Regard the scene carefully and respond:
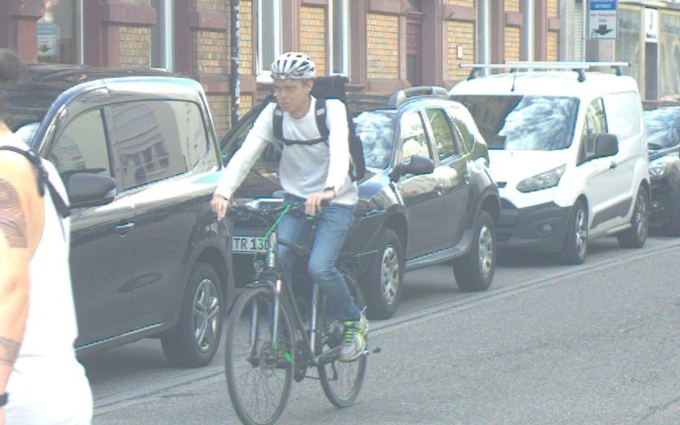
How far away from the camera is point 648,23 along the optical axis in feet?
143

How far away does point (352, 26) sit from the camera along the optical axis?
3286 cm

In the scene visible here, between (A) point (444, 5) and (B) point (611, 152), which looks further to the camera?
(A) point (444, 5)

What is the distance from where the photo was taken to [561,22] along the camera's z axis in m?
42.2

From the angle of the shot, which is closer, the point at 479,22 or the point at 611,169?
the point at 611,169

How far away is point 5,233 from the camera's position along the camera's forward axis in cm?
582

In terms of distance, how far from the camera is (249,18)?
96.1 ft

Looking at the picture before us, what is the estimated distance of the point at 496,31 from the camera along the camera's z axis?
126ft

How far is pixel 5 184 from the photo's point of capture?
5812 millimetres

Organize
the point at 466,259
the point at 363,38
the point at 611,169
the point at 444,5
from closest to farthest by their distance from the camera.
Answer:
the point at 466,259, the point at 611,169, the point at 363,38, the point at 444,5

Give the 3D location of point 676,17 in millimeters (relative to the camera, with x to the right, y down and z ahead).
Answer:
(6230, -3604, 49368)

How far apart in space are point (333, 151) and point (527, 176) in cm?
1129

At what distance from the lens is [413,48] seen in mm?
34856

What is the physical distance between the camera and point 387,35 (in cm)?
3389

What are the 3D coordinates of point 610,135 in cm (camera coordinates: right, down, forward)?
(260, -74, 2563)

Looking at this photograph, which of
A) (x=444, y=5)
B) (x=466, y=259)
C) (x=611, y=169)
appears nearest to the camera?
(x=466, y=259)

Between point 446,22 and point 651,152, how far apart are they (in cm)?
1027

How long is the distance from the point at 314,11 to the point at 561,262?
7.16 meters

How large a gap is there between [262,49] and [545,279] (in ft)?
23.4

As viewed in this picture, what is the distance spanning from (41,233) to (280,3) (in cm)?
2508

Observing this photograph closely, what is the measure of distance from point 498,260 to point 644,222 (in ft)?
17.7

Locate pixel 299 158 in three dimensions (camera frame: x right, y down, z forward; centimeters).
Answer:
(-21, -27, 1338)
